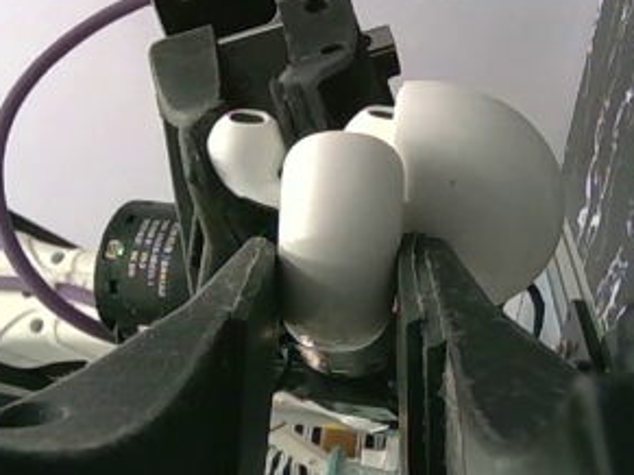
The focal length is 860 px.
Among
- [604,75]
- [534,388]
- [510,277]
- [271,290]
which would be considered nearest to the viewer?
[534,388]

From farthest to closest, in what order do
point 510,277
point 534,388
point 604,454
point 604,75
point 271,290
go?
point 604,75 > point 510,277 > point 271,290 > point 534,388 > point 604,454

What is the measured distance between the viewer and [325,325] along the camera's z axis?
0.436 feet

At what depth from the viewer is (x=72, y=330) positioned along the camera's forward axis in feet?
1.405

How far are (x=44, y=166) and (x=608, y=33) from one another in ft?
1.871

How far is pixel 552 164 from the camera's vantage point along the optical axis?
14.8 centimetres

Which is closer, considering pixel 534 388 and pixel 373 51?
pixel 534 388

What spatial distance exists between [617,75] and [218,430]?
603 mm

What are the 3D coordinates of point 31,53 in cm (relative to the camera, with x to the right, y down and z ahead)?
(-27.6, -17.9, 84.1)

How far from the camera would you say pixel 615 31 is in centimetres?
64.5

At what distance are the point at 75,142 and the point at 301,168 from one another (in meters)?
0.788

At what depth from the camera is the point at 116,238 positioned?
13.37 inches

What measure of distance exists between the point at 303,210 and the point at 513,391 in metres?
0.058

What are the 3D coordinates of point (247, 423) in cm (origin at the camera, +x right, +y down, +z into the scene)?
(-0.8, 2.2, 10.4)

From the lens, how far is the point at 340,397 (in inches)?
14.50

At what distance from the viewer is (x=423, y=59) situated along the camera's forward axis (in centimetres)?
78.7

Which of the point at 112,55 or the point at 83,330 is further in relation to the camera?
the point at 112,55

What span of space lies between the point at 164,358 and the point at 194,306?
18 mm

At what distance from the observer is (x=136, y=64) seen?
0.829 metres

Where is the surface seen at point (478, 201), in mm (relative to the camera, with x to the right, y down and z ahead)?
(27, -6, 143)

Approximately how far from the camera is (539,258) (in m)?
0.152

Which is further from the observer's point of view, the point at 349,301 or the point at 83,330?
the point at 83,330

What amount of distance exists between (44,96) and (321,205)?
79.0 centimetres
